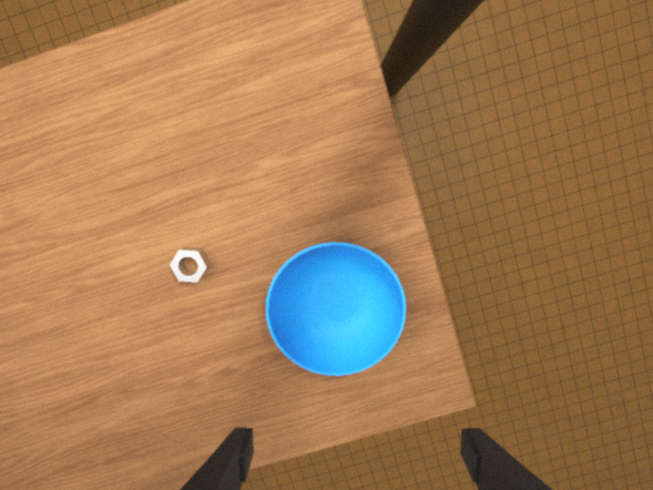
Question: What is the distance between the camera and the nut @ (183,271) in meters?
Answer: ~0.5 m

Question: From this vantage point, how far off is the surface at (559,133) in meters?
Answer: ~1.3 m

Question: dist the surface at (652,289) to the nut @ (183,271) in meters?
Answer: ~1.6 m

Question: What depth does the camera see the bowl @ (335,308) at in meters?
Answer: ~0.5 m

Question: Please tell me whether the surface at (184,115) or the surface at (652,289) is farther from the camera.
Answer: The surface at (652,289)

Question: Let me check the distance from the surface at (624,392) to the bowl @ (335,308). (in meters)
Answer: ~1.5 m

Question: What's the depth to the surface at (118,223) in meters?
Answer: ~0.5 m

